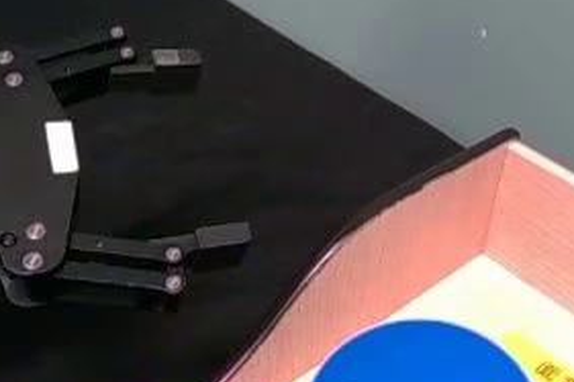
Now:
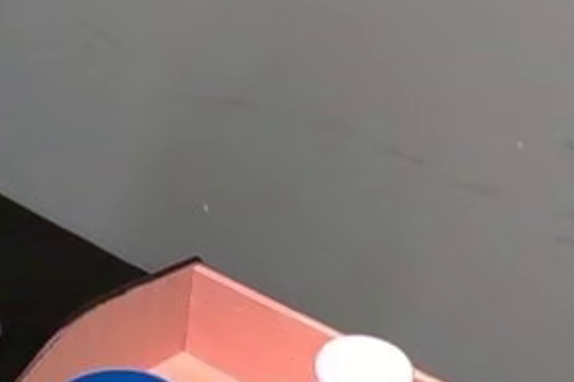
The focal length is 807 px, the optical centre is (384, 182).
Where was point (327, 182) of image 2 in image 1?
out of view
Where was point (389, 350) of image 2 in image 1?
out of view
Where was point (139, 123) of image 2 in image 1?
out of view
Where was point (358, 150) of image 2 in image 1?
out of view
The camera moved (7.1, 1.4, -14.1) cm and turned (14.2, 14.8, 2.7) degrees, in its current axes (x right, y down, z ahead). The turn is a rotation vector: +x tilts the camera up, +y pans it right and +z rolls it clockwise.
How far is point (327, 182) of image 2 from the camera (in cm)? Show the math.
In image 1: out of view, so can't triangulate
Depth ~ 57.6 cm
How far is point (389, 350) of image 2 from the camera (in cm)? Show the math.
In image 1: out of view, so can't triangulate
Depth ~ 28.5 cm
